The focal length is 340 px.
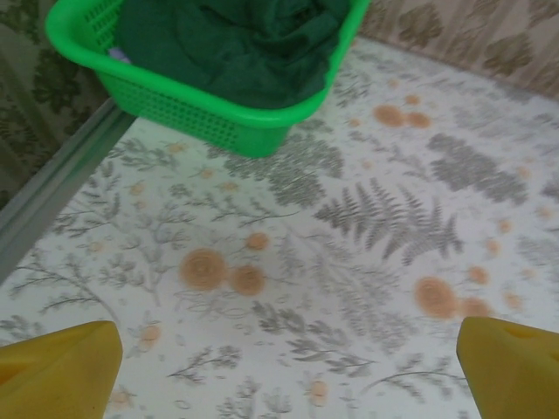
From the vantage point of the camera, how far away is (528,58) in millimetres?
511

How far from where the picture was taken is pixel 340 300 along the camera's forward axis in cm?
30.4

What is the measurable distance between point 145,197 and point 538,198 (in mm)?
445

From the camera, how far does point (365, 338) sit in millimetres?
290

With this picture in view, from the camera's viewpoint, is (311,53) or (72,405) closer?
(72,405)

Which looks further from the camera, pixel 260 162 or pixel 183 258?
pixel 260 162

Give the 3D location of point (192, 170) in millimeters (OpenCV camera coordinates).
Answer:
(-94, -41, 354)

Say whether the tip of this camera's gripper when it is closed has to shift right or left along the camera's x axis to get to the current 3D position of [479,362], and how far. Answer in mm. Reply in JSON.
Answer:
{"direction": "right", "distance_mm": 47}

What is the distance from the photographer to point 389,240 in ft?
1.128

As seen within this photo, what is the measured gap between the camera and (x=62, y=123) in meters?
0.395

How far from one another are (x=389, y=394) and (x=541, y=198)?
1.009 feet

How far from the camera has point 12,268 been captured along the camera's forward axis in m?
0.281

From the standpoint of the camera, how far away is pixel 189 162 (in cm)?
35.9

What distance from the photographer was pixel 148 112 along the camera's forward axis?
35.2 centimetres

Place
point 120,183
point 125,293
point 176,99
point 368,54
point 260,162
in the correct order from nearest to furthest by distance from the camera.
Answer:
point 125,293 → point 176,99 → point 120,183 → point 260,162 → point 368,54

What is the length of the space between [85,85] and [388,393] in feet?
1.511

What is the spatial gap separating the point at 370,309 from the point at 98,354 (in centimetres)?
25.8

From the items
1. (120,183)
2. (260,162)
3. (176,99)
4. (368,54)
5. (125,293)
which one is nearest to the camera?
(125,293)

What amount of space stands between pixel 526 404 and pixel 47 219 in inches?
14.06

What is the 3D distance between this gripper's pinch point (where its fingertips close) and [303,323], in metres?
0.206

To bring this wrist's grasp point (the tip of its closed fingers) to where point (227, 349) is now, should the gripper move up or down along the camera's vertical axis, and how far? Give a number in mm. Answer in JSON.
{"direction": "down", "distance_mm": 77}

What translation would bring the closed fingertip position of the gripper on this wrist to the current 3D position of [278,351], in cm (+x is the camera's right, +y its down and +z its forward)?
(-0.5, 8.0, 18.1)

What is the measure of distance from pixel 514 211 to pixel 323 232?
0.762ft

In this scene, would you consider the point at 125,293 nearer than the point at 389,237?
Yes

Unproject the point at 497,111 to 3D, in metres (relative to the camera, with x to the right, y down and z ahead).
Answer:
(0.306, -0.141, 0.479)

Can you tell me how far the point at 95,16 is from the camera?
1.103ft

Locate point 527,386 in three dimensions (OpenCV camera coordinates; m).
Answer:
(0.049, 0.036, 0.068)
